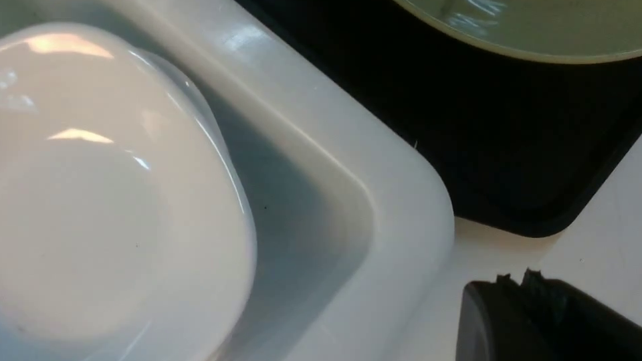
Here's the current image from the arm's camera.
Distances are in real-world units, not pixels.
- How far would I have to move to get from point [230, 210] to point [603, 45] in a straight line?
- about 18.9 cm
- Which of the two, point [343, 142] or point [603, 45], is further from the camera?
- point [603, 45]
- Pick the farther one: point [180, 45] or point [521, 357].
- point [180, 45]
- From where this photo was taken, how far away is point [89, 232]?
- about 19.5 cm
